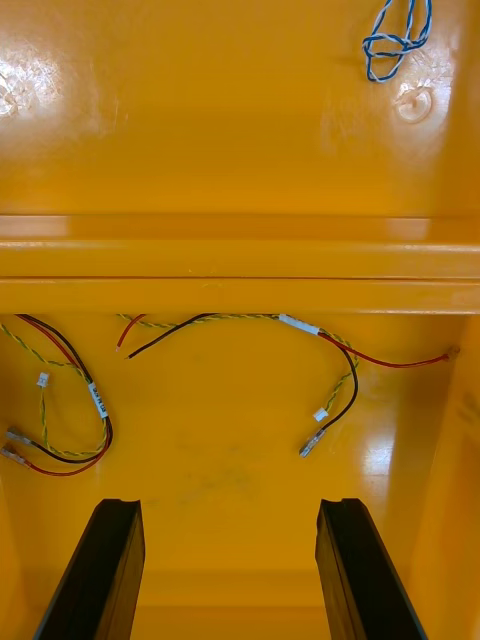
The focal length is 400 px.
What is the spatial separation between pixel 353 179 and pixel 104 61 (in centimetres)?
13.8

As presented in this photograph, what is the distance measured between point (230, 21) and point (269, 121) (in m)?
0.047

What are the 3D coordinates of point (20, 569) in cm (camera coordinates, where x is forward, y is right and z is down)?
(29.5, -16.0, 18.9)

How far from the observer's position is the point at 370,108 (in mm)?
198

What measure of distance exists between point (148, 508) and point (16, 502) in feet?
0.306

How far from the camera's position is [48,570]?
29.8 cm

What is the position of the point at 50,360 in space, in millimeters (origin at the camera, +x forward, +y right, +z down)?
(241, -111, 25)

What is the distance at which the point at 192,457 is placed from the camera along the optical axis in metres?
0.266

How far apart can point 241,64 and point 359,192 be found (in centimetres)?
8.7

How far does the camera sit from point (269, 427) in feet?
0.851

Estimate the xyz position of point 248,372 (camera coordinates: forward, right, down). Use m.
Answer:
(0.246, 0.011, 0.033)

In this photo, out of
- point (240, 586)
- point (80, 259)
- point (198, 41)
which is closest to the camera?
point (80, 259)

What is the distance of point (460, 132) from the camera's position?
202mm

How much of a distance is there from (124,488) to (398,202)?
25.3 cm

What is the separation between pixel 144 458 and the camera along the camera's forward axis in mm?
266

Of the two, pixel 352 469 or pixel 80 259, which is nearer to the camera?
pixel 80 259

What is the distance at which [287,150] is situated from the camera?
0.668 feet

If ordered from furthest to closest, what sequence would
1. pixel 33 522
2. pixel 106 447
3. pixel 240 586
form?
pixel 240 586 → pixel 33 522 → pixel 106 447

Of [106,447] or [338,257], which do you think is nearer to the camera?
[338,257]

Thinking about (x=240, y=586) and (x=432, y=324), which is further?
(x=240, y=586)

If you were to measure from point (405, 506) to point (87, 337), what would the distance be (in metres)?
0.251

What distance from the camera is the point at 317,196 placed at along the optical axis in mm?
212

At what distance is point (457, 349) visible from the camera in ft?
0.798
